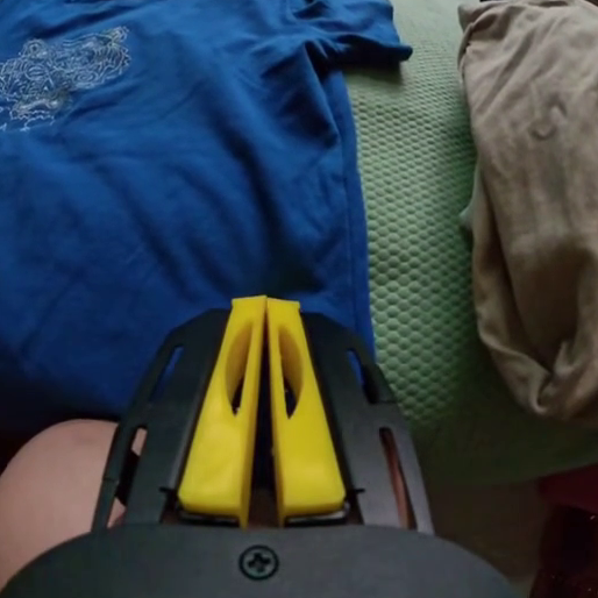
**Estimate how far from the lens point [267, 45] is. [centimetres] Leave out the unit.**
27.3

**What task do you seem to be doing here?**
Folding or sorting clothes

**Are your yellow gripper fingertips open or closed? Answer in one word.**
Closed

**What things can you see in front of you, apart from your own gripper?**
Blue t-shirt, beige garment, green textured bedding

**The green bed at [414, 239] and the blue t-shirt at [115, 215]: distance? [centimetres] Leave out the unit.**
21.8

**Find the depth of point [271, 251]. [centimetres] Leave out the unit.**
21.7

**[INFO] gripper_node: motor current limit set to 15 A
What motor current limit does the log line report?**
The motor current limit is set to 15 A.

**Is the green bed at [414, 239] nearer to the camera than the blue t-shirt at [115, 215], or the other way round?**
blue t-shirt

